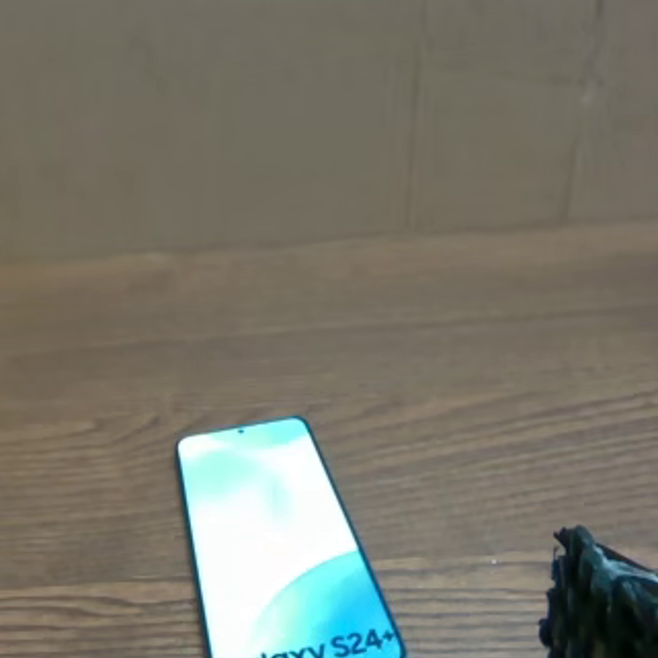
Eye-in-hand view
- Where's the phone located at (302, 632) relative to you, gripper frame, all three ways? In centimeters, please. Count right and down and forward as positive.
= (2.5, 14.9, 11.4)
